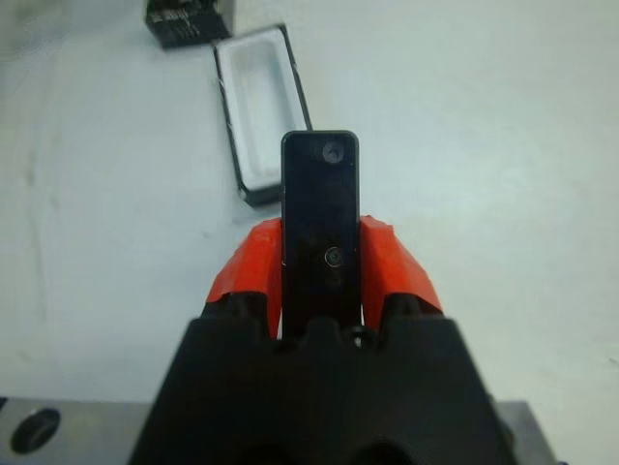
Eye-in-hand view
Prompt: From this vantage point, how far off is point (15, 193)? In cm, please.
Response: approx. 19.9 cm

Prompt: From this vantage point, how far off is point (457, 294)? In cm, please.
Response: approx. 15.1 cm

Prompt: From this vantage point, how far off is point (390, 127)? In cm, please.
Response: approx. 17.5 cm

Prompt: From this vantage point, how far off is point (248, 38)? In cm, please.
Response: approx. 17.7 cm

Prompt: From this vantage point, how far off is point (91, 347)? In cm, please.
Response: approx. 17.0 cm

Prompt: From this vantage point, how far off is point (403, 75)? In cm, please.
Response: approx. 18.1 cm

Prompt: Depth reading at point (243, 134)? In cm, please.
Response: approx. 16.4 cm

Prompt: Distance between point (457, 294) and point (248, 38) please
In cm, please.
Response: approx. 19.5 cm

